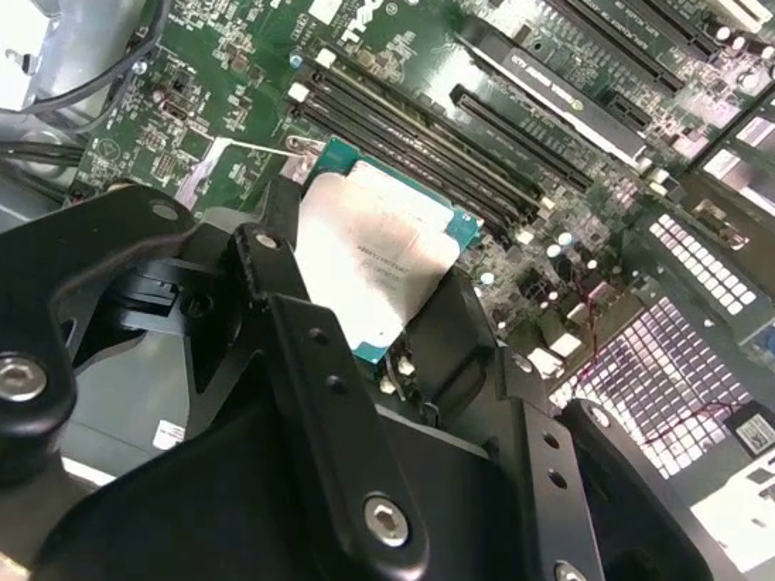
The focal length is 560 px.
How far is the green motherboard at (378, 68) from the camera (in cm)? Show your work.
True size ≈ 28.3 cm
Opposite edges: (174, 0), (683, 170)
Apparent size = sqrt((683 - 174)^2 + (170 - 0)^2) = 537 px
Depth = focal length * true size / apparent size = 560 * 28.3 / 537 = 29.5 cm
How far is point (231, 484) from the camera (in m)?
0.067
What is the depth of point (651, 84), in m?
0.277
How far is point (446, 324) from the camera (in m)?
0.139
